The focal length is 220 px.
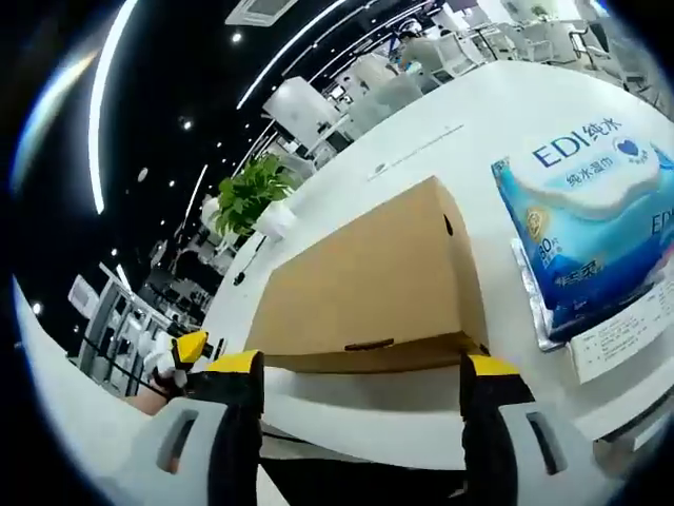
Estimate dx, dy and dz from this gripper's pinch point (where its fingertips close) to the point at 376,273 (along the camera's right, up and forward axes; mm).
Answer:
(8, 43, 50)

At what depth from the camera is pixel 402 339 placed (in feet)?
0.41

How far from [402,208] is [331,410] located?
0.26m

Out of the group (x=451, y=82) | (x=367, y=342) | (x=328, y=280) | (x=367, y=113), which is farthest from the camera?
(x=367, y=113)

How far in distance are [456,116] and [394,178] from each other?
0.22m

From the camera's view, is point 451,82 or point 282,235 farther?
point 282,235

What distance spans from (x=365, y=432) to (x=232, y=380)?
0.19m

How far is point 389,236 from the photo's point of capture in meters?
0.19

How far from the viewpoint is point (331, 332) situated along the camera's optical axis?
0.584ft

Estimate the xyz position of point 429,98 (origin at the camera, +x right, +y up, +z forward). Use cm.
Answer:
(26.2, 54.7, 58.7)

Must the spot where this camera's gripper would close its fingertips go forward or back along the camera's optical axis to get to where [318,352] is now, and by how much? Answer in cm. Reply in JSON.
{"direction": "forward", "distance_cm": 4.8}

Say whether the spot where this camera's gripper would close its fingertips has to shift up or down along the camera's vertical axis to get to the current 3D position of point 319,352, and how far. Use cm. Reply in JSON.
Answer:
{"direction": "down", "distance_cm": 2.5}

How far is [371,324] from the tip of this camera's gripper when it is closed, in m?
0.03

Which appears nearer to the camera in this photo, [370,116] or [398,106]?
[398,106]

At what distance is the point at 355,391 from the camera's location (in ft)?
0.78

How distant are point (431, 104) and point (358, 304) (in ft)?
2.21

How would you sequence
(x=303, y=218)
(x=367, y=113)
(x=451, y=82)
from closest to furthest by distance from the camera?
(x=451, y=82), (x=303, y=218), (x=367, y=113)

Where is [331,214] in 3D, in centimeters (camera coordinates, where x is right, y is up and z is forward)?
(-6.5, 13.1, 66.5)

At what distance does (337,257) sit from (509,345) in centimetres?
19.0

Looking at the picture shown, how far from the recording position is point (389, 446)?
0.16m

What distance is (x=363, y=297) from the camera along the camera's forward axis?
0.568ft

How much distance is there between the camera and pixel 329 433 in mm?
221

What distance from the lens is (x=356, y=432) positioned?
0.649ft

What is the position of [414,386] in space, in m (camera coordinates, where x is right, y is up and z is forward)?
(0.060, -0.126, 0.187)

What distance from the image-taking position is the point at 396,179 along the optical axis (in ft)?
1.47

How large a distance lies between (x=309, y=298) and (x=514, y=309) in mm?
203
